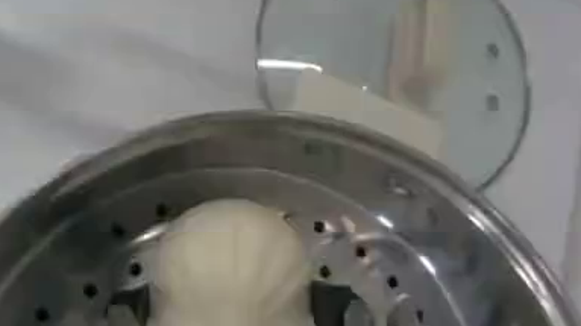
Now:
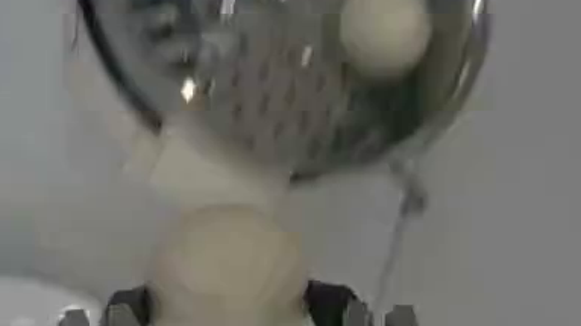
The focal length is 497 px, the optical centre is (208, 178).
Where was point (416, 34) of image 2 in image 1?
out of view
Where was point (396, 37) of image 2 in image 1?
out of view
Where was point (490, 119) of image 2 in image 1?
out of view
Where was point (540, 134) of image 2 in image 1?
out of view
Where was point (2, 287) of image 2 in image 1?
out of view
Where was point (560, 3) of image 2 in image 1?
out of view
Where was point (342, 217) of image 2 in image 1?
out of view
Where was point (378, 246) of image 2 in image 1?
out of view
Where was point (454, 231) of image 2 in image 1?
out of view
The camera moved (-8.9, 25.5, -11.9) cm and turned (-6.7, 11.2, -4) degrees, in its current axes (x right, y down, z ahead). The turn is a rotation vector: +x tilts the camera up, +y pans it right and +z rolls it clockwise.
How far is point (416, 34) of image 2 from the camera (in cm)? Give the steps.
Same point in image 1: out of view, so can't triangulate
Depth by eye ~ 36.9 cm
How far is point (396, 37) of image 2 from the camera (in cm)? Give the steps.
Same point in image 1: out of view, so can't triangulate
Depth by eye ~ 37.2 cm
